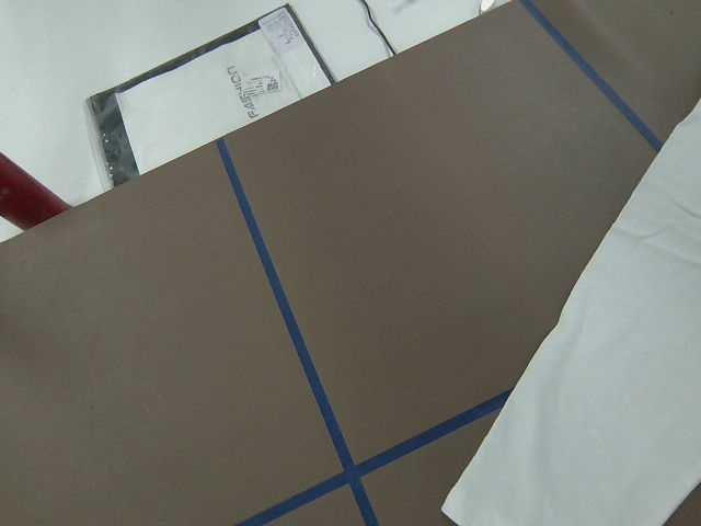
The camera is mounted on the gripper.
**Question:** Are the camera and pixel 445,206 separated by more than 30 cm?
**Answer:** yes

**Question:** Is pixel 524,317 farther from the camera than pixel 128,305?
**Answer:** no

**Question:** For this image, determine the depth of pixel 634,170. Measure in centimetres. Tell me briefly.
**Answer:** Estimated at 49.8 cm.

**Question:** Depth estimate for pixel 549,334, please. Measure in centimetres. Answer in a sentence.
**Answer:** It's 44.8 cm away.

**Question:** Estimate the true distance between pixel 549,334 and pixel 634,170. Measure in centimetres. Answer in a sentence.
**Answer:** I get 19.2 cm.

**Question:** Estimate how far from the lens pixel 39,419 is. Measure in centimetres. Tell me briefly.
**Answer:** Roughly 49.8 cm from the viewpoint.

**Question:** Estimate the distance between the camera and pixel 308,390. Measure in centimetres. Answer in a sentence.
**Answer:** Pixel 308,390 sits about 46.4 cm away.

